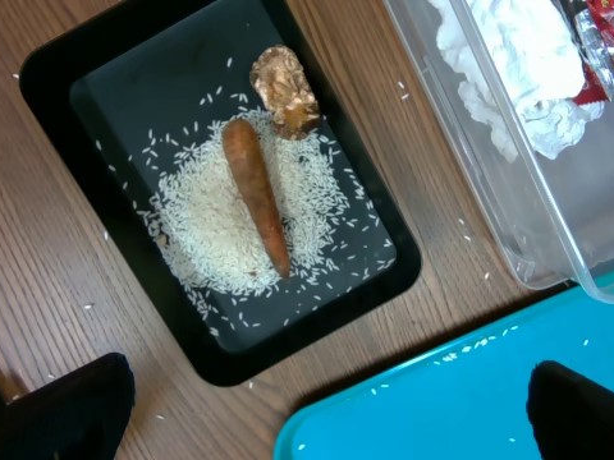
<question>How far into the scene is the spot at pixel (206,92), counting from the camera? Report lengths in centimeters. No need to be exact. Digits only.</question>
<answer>32</answer>
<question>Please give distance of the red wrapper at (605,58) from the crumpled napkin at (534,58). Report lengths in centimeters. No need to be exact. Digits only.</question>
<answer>5</answer>
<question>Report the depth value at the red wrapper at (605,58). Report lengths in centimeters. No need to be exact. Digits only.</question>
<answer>27</answer>
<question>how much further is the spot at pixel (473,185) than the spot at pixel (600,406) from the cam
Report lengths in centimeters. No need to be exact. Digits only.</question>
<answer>26</answer>
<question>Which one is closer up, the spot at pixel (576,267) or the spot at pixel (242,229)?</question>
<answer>spot at pixel (576,267)</answer>
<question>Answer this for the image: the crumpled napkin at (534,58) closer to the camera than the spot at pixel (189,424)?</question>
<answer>yes</answer>
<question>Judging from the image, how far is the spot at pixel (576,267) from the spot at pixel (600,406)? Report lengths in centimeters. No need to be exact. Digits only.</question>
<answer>20</answer>
